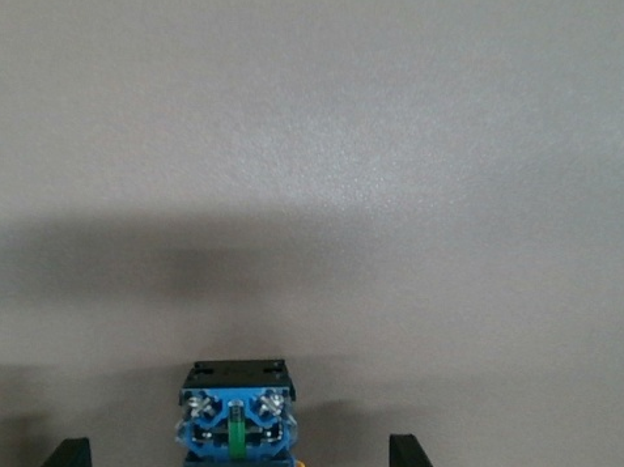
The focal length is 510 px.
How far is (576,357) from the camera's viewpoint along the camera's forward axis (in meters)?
0.191

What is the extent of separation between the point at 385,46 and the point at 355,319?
9.5 cm

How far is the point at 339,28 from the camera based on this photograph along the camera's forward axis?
17.5 cm

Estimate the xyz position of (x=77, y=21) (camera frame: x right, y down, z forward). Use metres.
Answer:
(-0.078, -0.070, 0.165)

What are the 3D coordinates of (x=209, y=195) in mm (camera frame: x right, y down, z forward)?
(-35, -13, 173)

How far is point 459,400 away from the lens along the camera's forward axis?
0.614 feet

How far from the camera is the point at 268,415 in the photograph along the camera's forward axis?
0.152m

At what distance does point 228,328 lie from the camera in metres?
0.176

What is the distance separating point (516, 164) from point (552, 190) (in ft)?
0.054

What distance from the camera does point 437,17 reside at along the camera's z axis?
17.9 cm

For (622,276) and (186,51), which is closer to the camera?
(186,51)

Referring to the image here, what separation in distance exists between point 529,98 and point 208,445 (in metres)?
0.159

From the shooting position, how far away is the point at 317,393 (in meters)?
0.181

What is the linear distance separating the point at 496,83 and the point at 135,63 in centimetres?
12.4

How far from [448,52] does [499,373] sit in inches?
4.55

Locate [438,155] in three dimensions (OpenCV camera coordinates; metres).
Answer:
(0.044, -0.027, 0.182)

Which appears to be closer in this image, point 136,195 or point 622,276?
point 136,195

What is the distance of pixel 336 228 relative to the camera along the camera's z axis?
179mm

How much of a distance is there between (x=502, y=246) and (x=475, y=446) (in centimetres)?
7.5

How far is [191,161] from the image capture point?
6.77 inches
